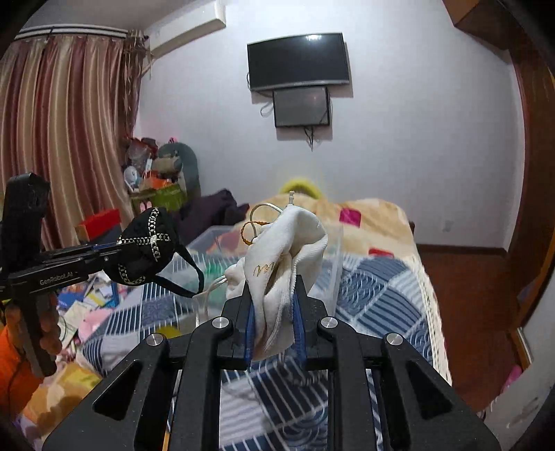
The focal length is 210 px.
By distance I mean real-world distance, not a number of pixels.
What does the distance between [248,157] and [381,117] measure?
1.079 metres

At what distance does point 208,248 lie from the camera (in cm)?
41.0

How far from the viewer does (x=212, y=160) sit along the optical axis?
1748 mm

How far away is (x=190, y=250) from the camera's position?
0.361m

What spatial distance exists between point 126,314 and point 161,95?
6.998 feet

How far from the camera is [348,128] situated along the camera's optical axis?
1.336 metres

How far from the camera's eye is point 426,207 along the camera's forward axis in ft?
4.463

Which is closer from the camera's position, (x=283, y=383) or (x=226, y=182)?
(x=283, y=383)

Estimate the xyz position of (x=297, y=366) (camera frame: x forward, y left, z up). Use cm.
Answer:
(20.0, -2.9, -14.9)

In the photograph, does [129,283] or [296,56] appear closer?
[129,283]

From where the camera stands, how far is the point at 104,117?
1.273 m

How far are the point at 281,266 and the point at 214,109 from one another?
6.006 ft

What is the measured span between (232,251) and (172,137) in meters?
1.835

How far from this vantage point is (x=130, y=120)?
1.625m

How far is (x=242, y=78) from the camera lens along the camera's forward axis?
1.383m

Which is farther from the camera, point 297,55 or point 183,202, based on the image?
point 183,202

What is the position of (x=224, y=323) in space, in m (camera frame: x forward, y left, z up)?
(0.075, 0.018, -0.036)

